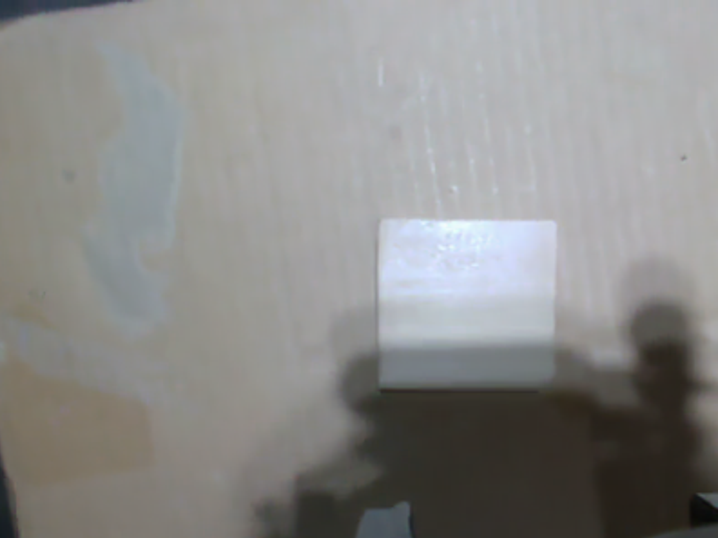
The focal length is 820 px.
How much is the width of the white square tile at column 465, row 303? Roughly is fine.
0.06 m
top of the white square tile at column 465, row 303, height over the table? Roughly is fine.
0.06 m
